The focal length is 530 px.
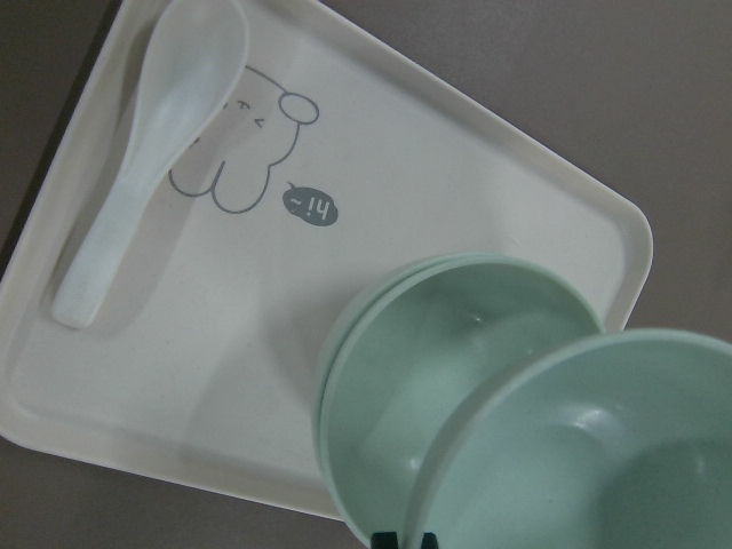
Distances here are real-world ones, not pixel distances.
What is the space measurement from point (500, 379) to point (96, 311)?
0.538 feet

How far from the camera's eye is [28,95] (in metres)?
0.208

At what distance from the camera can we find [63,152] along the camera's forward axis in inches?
8.24

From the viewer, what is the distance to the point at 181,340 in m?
0.244

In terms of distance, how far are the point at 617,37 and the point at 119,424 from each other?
1.089ft

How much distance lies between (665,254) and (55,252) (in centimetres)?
34.6

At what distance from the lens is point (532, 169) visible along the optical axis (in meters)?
0.295

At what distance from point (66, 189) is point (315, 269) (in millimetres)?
111

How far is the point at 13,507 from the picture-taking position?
0.232 m

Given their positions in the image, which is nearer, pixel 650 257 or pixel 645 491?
pixel 645 491

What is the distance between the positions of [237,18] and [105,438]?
0.622 ft

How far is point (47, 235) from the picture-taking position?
0.214 m

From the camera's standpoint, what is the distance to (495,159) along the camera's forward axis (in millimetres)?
286

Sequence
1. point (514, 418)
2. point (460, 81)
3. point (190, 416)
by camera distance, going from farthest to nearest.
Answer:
point (460, 81) → point (190, 416) → point (514, 418)

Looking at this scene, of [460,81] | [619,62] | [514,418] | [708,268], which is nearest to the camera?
[514,418]

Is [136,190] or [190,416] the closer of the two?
[136,190]

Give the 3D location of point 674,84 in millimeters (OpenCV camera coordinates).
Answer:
(188, -118, 323)

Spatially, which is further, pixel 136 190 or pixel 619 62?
pixel 619 62

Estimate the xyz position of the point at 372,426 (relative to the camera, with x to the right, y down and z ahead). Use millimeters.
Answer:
(3, 74, 266)

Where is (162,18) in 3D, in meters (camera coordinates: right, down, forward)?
(-0.078, -0.100, 0.205)

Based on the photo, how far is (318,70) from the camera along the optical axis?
0.245m

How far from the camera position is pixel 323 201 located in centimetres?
25.6

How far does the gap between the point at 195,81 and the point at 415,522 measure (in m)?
0.183
